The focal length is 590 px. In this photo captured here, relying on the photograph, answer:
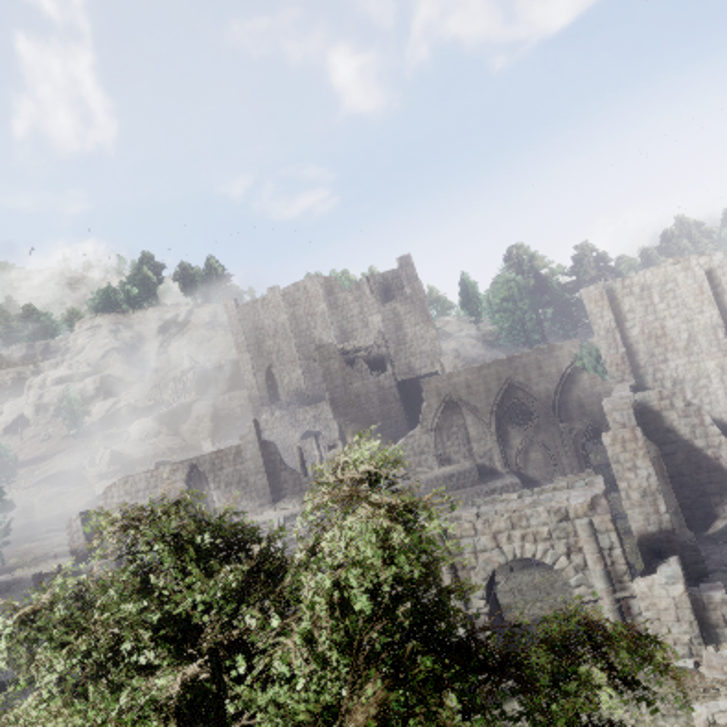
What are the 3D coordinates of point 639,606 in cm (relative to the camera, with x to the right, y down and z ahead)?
(801, 709, 1831)

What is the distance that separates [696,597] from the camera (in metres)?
17.7

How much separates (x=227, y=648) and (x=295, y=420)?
163 feet

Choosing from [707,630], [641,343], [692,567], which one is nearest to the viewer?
[707,630]

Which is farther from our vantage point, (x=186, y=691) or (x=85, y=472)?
(x=85, y=472)

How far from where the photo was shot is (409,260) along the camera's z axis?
6475 centimetres

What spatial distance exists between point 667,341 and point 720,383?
3457mm

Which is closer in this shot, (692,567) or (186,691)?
(186,691)

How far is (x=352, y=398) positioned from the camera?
50.8 meters

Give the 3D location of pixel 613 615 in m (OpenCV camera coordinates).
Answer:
(7.27, 7.37, 18.30)

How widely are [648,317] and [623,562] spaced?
837 inches

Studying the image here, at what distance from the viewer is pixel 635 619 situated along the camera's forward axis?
60.2ft

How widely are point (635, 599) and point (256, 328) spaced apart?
48640 mm

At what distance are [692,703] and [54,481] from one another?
254 feet

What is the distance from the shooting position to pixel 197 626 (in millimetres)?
7641

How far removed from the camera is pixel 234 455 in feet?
135

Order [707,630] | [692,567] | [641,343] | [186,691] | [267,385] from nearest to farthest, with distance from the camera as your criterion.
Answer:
[186,691] < [707,630] < [692,567] < [641,343] < [267,385]

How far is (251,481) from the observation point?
40669mm

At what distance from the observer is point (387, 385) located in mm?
50570

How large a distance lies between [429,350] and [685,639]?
141 feet

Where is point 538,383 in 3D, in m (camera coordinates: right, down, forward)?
(10.84, 1.18, 38.13)

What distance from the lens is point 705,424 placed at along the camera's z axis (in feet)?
85.6

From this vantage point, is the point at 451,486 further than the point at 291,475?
No
